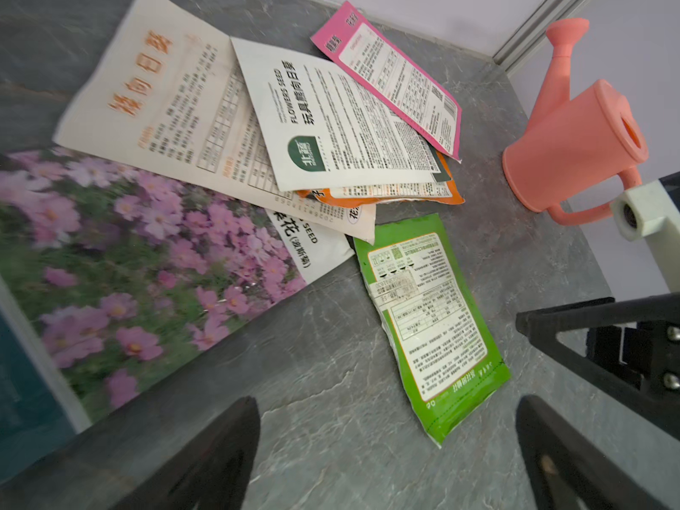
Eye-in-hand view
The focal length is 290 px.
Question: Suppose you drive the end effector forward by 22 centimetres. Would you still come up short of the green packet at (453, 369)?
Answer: no

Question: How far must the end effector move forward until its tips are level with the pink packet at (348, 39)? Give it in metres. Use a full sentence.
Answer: Only counting the approach direction, the pink packet at (348, 39) is forward of the fingertip plane by 0.274 metres.

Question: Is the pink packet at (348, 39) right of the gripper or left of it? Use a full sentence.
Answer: The lateral correction needed for the pink packet at (348, 39) is to the left.

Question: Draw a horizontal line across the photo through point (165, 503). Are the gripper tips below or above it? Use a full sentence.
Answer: The gripper tips appear above point (165, 503) in the photo.

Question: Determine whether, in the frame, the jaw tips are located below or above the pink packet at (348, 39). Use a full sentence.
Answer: In the frame, the jaw tips are below the pink packet at (348, 39).

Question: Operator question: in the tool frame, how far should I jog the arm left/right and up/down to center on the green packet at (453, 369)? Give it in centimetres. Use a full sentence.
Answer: The alignment correction needed for the green packet at (453, 369) in the gripper's own frame is 5.4 centimetres right and 8.5 centimetres down.

